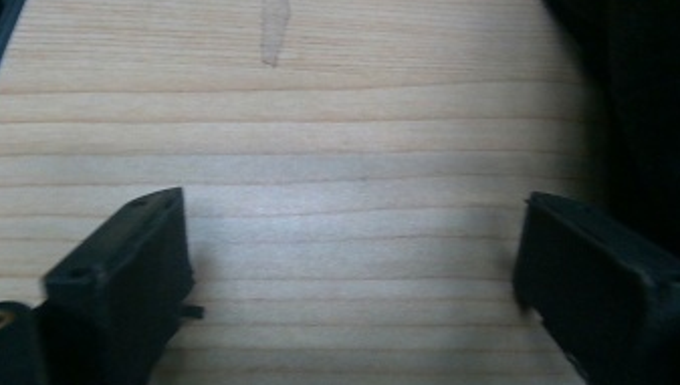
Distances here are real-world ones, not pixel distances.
The vector from the point at (x=360, y=196) to the point at (x=212, y=329) has a length of five centimetres.
As far as I can tell, the point at (x=360, y=196) is eleven centimetres from the camera.
Out of the point at (x=517, y=49) and the point at (x=495, y=317), the one further from the camera is the point at (x=517, y=49).
